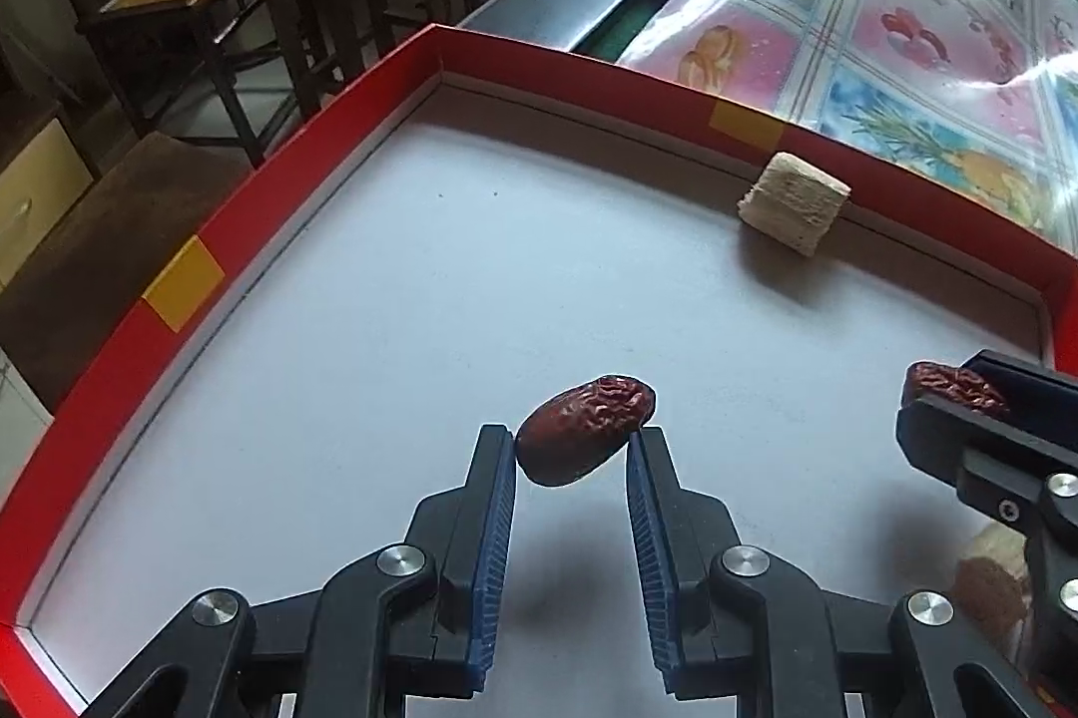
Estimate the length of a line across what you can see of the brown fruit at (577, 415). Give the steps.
True span ≈ 1.6 cm
Edge pixels: (562, 392), (606, 459)
Span in pixels = √((606 − 562)² + (459 − 392)²) = 80 px
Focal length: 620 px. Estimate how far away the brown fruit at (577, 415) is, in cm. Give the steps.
Depth = focal length × true span / span in pixels = 620 × 1.6 / 80 = 12.4 cm
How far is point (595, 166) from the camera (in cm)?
20.8
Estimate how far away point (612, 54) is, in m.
0.254
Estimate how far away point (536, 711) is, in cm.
11.1
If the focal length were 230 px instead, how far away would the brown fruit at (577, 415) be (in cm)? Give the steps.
Depth = focal length × true span / span in pixels = 230 × 1.6 / 80 = 4.6 cm
